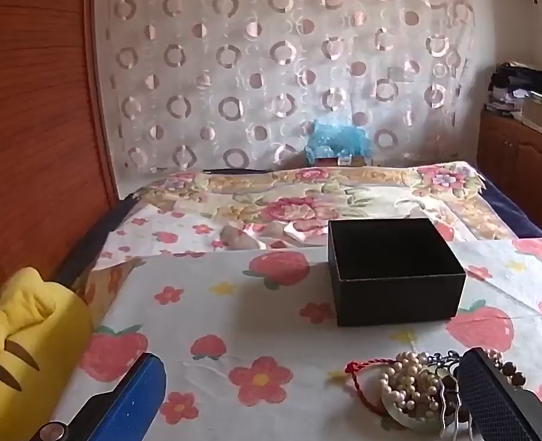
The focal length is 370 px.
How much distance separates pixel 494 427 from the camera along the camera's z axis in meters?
0.069

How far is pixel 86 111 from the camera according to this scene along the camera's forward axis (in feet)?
3.705

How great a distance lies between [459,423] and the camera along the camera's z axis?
220 millimetres

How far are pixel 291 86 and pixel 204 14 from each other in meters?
0.682

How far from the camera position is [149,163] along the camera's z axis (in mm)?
2225

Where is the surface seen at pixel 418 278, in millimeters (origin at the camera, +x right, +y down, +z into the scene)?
(134, 52, 309)

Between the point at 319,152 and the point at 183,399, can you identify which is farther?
the point at 319,152

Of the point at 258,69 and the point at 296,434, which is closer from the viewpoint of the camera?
the point at 296,434

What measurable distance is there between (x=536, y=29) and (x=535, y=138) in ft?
2.851

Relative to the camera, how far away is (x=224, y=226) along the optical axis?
3.871 ft

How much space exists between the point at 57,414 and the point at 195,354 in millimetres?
150

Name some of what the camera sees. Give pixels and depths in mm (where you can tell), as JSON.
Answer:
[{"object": "yellow plush toy", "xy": [12, 357], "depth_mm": 421}, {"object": "red cord", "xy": [364, 382]}]

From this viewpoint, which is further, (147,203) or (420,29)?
(420,29)

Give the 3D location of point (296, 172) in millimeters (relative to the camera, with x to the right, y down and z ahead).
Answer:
(106, -203, 1524)

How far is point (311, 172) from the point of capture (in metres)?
1.510

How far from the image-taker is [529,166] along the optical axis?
1569mm

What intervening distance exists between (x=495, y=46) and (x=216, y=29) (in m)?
1.724

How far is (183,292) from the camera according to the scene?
414mm
